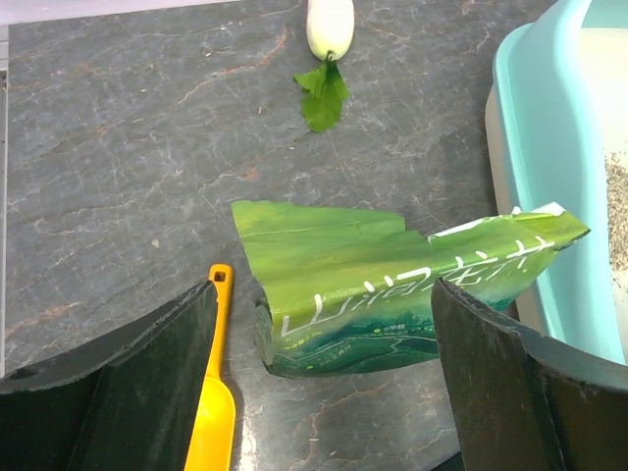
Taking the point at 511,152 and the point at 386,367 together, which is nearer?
the point at 386,367

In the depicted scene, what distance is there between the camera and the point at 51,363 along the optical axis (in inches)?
3.10

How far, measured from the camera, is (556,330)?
1.139ft

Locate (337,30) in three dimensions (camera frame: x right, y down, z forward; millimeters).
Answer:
(28, -250, 515)

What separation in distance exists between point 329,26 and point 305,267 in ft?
1.25

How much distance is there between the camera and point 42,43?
0.54 metres

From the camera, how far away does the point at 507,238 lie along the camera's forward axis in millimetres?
269

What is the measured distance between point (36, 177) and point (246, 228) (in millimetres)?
326

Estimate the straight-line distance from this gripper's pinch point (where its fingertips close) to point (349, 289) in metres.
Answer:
0.09

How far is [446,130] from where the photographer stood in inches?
20.59

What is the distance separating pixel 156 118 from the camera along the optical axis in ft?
1.67

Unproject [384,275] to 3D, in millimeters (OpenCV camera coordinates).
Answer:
(40, 23, 239)

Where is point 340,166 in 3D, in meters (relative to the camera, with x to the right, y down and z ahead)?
(0.031, -0.081, 0.498)

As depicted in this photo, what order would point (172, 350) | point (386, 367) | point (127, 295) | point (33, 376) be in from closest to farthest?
point (33, 376)
point (172, 350)
point (386, 367)
point (127, 295)

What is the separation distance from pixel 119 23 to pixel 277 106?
240 mm

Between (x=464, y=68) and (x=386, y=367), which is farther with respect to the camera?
(x=464, y=68)

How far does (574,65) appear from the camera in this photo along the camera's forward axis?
1.191 feet

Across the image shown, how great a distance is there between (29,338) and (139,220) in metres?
0.15

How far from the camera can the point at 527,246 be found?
0.880 ft

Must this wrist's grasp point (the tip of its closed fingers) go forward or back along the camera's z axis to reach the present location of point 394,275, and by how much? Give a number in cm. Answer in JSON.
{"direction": "forward", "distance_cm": 9.2}

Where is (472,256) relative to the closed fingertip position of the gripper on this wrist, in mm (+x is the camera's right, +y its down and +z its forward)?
(93, -6, 106)

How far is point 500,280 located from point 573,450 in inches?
10.01

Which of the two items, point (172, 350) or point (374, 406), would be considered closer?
point (172, 350)

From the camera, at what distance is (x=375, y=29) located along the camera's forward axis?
1.876 ft

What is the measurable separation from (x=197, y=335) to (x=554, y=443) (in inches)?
3.75

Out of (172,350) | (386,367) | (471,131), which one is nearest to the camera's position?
(172,350)

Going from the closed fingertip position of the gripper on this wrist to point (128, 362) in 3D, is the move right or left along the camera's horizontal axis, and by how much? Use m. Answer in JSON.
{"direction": "left", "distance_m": 0.040}
